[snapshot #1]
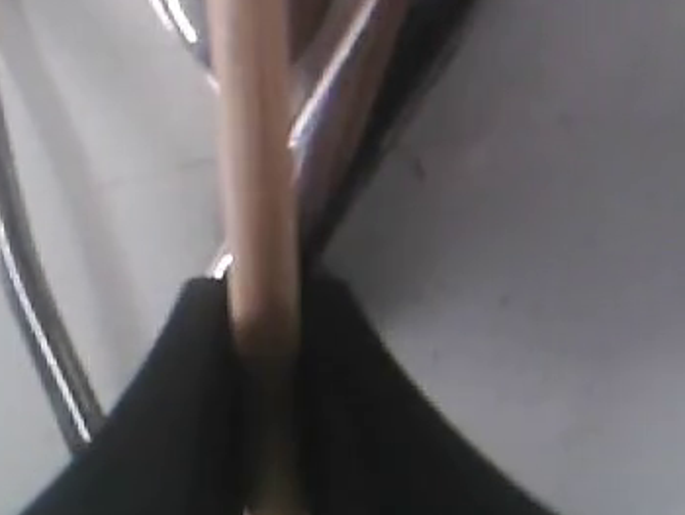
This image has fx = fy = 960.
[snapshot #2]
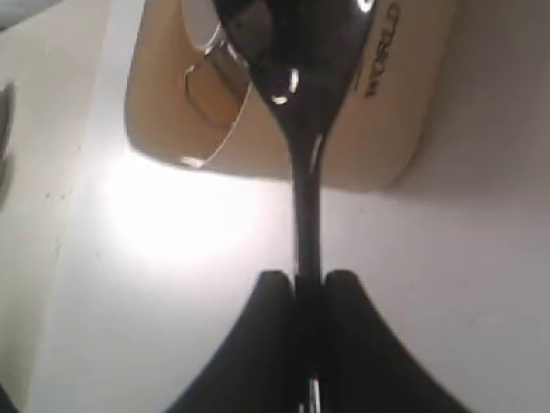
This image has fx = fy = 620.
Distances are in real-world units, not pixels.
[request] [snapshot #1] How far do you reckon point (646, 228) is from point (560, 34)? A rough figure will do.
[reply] about 29 millimeters
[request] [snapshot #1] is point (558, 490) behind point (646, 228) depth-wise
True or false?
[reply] true
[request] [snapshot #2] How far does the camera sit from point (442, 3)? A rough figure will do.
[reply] about 382 millimeters
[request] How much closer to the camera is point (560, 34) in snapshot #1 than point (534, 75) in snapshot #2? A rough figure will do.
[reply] 233 millimeters
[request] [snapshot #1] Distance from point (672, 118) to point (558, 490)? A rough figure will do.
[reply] about 66 millimeters
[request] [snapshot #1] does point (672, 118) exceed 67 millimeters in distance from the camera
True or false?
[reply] true
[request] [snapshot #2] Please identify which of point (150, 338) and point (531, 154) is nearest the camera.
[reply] point (531, 154)
